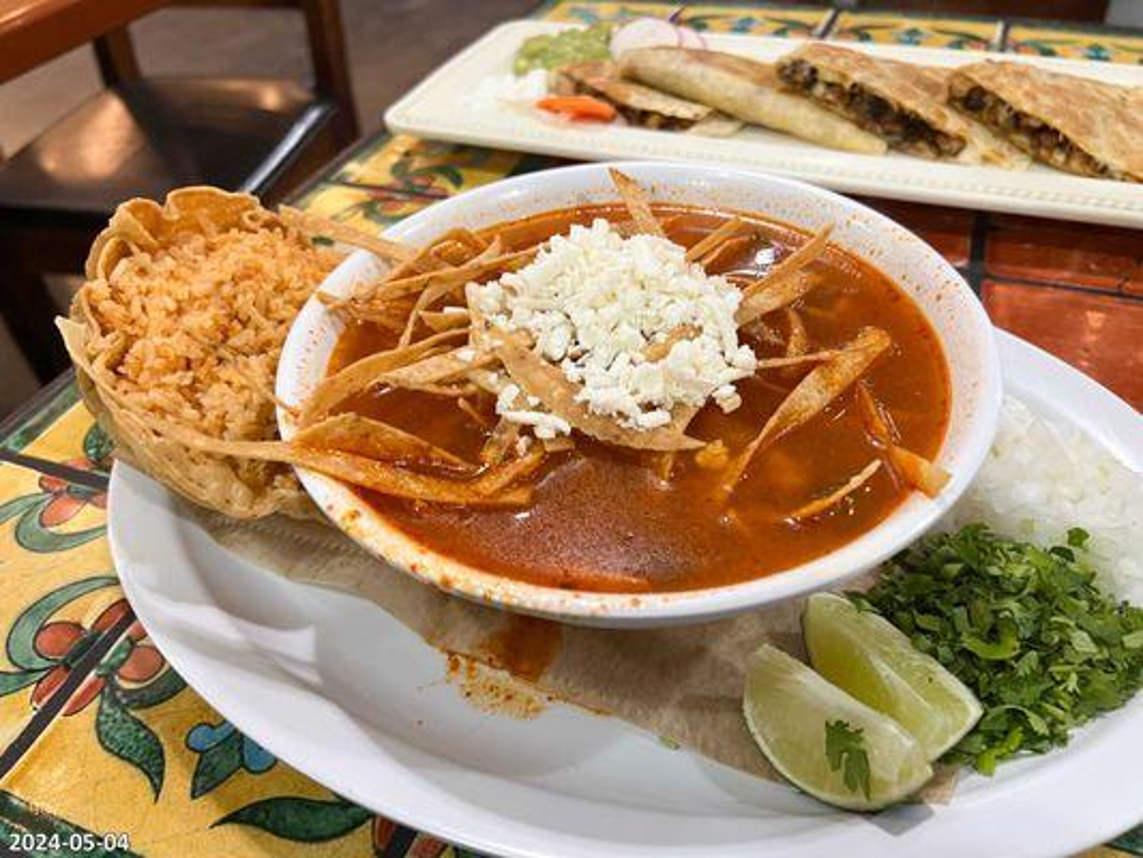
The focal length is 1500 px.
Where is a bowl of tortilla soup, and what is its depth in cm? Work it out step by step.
Pixel: (637, 395)
Edge pixels: (284, 402), (998, 382)
Size in the image = √((998 − 284)² + (402 − 382)²) = 714 px
Physical size ≈ 16.8 cm
Distance from the camera = focal length × physical size / size in the image = 1500 × 16.8 / 714 = 35.3 cm
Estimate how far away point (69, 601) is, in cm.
37.6
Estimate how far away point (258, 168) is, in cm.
64.7
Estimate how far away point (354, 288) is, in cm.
39.4
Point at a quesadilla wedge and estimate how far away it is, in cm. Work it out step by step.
Pixel: (745, 95)
Edge pixels: (627, 52), (884, 146)
Size in the image = √((884 − 627)² + (146 − 52)²) = 274 px
Physical size ≈ 10.6 cm
Distance from the camera = focal length × physical size / size in the image = 1500 × 10.6 / 274 = 58.0 cm
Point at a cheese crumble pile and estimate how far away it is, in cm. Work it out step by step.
Pixel: (622, 327)
Edge pixels: (470, 288), (753, 365)
Size in the image = √((753 − 470)² + (365 − 288)²) = 293 px
Physical size ≈ 7.0 cm
Distance from the camera = focal length × physical size / size in the image = 1500 × 7.0 / 293 = 35.8 cm
